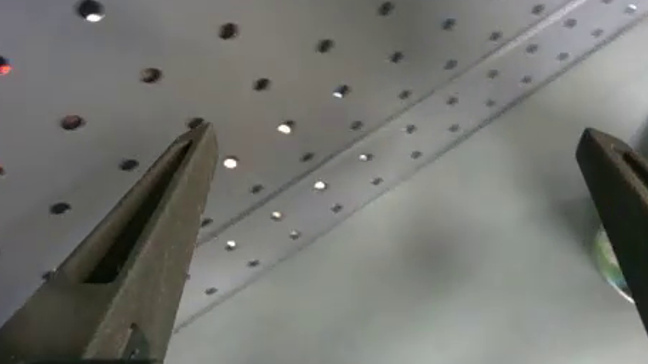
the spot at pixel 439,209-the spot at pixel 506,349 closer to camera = The spot at pixel 506,349
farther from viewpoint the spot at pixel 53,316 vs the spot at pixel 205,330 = The spot at pixel 205,330
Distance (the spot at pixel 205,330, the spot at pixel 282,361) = 48 millimetres
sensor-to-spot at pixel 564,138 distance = 242 millimetres
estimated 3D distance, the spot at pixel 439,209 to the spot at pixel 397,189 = 26 millimetres
